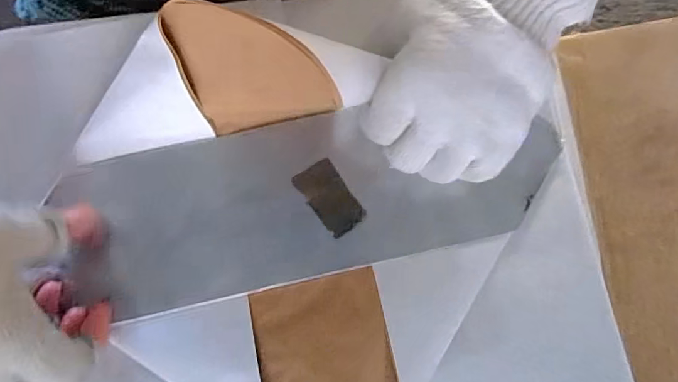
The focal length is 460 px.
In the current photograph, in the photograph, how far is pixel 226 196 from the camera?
0.29m

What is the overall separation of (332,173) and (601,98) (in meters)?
0.19

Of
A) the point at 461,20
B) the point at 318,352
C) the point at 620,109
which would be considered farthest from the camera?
the point at 620,109

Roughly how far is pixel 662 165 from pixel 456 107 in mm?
169

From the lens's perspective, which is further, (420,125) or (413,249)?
(413,249)

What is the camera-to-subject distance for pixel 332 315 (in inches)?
10.64

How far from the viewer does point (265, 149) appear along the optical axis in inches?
11.36

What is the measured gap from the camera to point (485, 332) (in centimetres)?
27.6

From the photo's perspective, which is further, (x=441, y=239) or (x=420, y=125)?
(x=441, y=239)

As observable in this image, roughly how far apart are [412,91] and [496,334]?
6.06 inches

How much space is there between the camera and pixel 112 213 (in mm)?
278

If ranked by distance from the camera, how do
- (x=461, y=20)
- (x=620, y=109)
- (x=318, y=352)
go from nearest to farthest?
(x=461, y=20) < (x=318, y=352) < (x=620, y=109)

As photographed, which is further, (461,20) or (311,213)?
(311,213)

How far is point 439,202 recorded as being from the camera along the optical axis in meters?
0.29

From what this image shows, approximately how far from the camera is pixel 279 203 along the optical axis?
285 millimetres

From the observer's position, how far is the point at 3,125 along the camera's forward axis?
0.27m

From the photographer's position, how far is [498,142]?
23.9 cm

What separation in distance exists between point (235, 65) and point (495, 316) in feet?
0.68

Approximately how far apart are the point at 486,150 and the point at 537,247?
8.1 centimetres

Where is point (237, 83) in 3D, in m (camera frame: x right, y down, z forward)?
(-0.055, -0.058, 0.252)

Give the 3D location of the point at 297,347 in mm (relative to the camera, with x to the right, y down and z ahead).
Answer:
(-24, 90, 267)

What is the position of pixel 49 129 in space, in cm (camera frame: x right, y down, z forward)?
(-17.3, -3.7, 27.6)

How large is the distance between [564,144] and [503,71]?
9.7 cm
